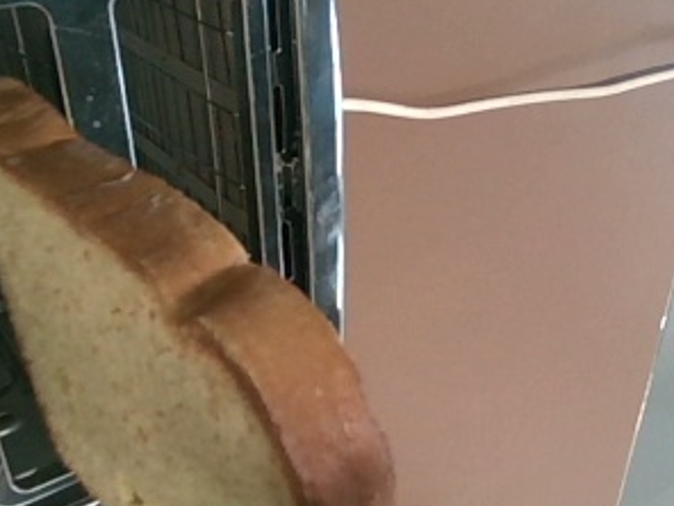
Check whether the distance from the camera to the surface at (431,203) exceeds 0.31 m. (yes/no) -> Yes
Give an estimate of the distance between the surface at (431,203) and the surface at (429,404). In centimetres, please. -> 16.8 cm
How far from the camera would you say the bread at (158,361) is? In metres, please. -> 0.163 m
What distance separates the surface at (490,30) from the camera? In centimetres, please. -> 54.5 cm
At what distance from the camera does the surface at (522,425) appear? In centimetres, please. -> 74.2 cm
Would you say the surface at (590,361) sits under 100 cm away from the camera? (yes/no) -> Yes
